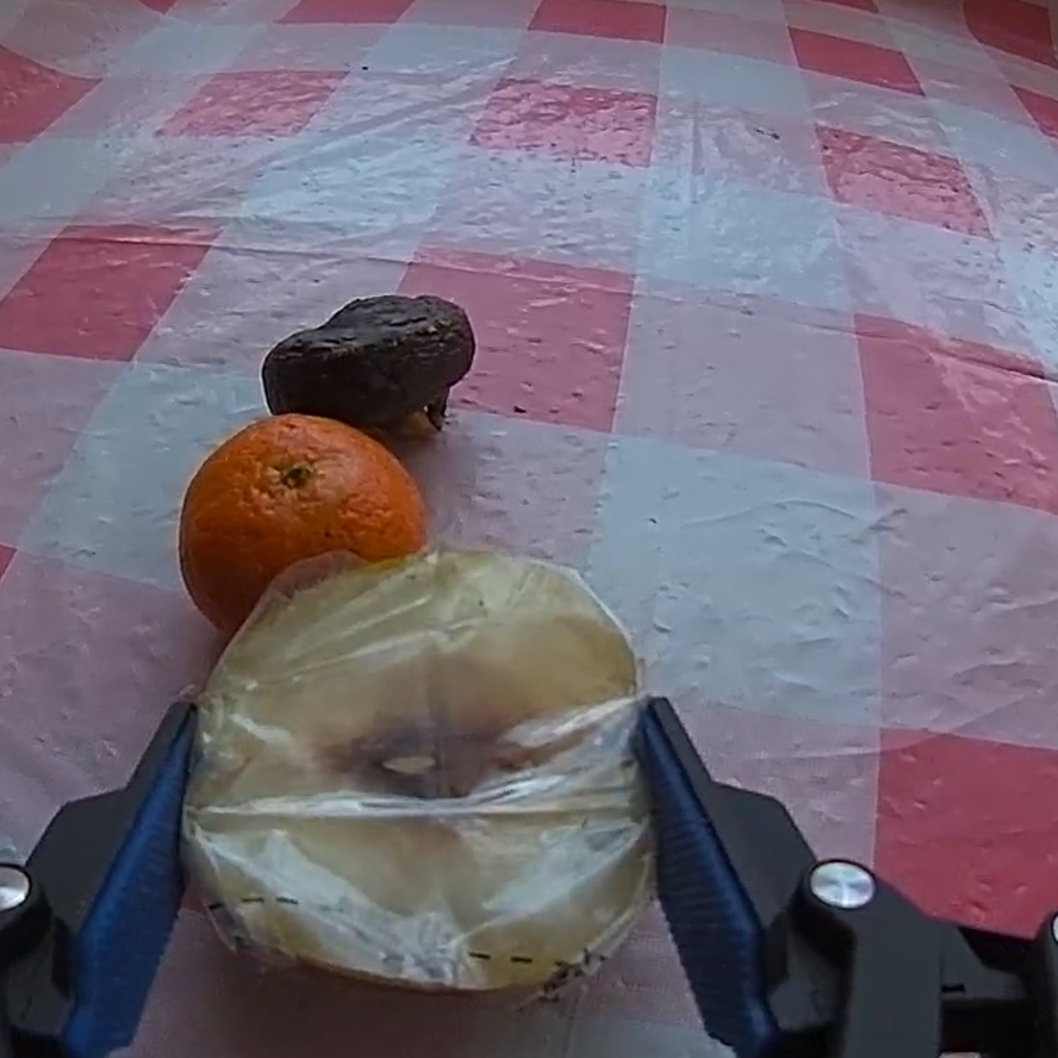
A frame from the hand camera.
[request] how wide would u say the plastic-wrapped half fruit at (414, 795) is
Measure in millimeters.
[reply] 57 millimeters, roughly.
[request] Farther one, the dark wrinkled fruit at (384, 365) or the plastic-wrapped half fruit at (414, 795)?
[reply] Farther: the dark wrinkled fruit
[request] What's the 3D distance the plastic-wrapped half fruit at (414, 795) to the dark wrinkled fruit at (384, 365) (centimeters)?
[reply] Roughly 8.1 centimeters in a straight line.
